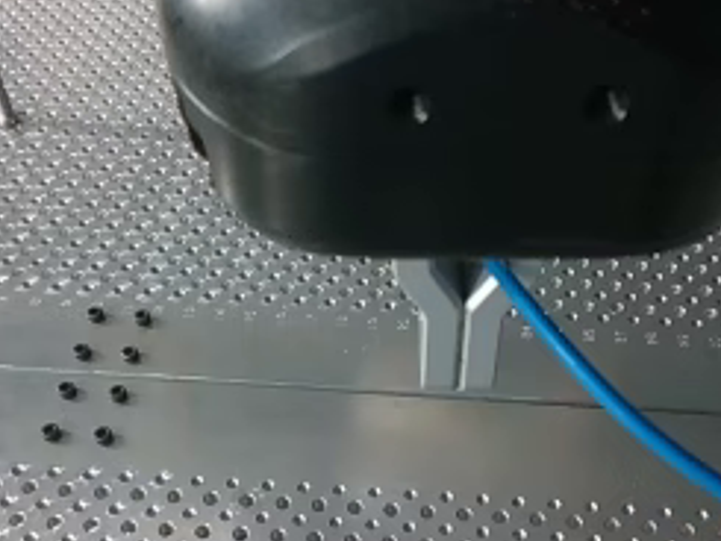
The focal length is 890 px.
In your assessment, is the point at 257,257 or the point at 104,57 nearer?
the point at 257,257

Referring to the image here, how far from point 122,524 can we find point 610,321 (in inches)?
12.75

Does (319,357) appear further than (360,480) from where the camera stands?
Yes

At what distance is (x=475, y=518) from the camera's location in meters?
0.48

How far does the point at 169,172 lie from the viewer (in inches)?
26.80

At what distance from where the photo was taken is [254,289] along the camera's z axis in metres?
0.60

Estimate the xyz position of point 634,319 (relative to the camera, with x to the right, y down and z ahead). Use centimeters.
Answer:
(17.9, 3.2, 57.8)

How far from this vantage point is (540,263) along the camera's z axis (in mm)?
613

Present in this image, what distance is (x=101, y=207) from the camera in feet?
2.15

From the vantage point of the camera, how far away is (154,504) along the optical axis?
48.8cm

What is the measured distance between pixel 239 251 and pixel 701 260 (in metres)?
0.32

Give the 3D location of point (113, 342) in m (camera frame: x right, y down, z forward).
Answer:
(-0.155, 0.046, 0.568)

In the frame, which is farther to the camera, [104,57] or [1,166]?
[104,57]

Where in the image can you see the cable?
(643, 430)

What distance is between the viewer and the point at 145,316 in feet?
1.90

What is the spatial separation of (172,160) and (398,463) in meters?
0.31

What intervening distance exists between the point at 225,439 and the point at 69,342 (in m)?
0.13

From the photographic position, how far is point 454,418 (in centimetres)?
52.5
